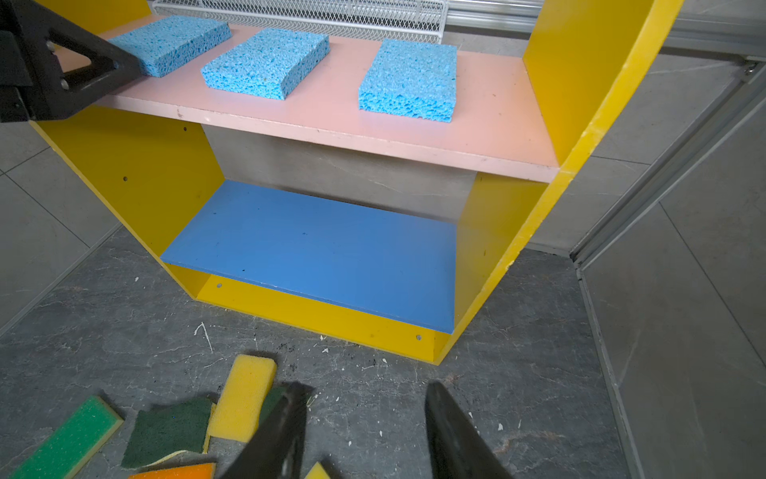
Question: Approaching the plain yellow rectangular foam sponge near (251, 376) to sweep it over to the bright green sponge near (81, 436): come at it from the left or right, in camera terms?
Answer: Right

Question: After img = np.fliplr(img), which side of the bright green sponge near (81, 436) is the plain yellow rectangular foam sponge near (251, 376) on, right or left?
Answer: Left

